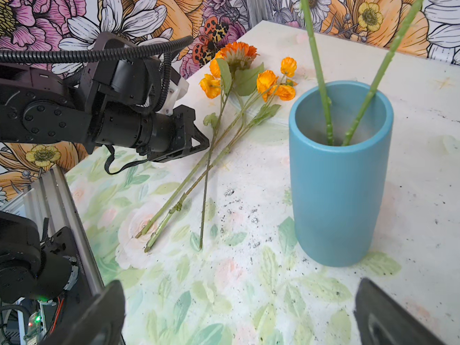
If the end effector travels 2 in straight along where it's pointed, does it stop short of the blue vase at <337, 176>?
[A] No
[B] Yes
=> B
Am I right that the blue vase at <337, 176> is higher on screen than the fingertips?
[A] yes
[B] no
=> A
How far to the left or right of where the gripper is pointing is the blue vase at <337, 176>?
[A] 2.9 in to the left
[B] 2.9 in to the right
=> B
